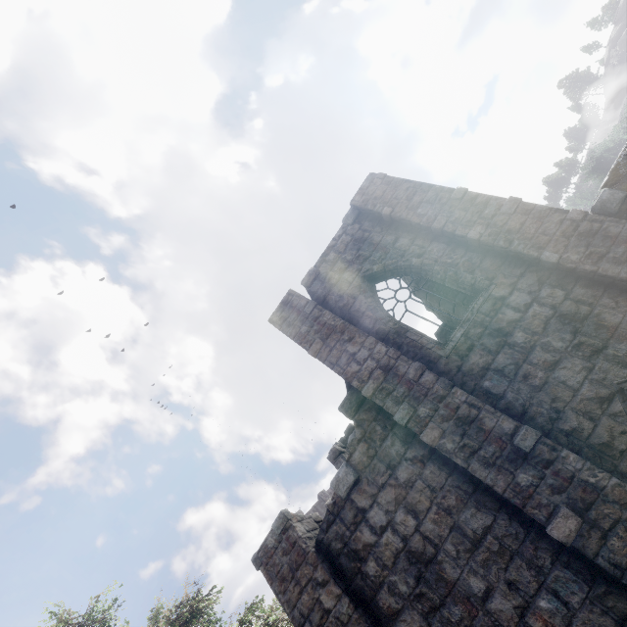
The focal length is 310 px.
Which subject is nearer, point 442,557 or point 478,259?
point 442,557

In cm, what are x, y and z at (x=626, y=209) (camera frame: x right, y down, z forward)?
(668, -223, 669)

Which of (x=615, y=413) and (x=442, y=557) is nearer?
(x=615, y=413)

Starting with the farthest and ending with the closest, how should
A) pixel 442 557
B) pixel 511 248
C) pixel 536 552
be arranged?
pixel 511 248 → pixel 442 557 → pixel 536 552

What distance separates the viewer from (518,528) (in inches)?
221

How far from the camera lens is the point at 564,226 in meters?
6.85

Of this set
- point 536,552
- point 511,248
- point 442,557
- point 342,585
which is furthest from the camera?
point 511,248

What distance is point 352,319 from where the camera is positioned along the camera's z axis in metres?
8.92

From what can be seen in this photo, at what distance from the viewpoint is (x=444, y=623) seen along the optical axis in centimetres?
562

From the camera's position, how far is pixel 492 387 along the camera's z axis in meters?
6.59

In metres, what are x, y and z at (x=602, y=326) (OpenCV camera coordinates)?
(5.63, 0.26, 6.10)

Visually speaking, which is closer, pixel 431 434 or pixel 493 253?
pixel 431 434

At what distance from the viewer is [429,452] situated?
6703 millimetres

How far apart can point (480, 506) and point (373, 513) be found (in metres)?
2.16

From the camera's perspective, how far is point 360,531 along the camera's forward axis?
6801 millimetres

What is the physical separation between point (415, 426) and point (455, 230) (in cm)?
497

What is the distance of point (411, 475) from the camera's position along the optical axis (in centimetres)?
670

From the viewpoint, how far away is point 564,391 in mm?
5988

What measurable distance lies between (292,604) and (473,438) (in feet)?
17.1

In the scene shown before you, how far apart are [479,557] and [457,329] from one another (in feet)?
14.7

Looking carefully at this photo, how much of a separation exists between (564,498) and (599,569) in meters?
1.08

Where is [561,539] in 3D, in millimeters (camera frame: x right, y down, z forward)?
(3970, 3610, 5012)

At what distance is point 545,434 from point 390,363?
3.18 metres
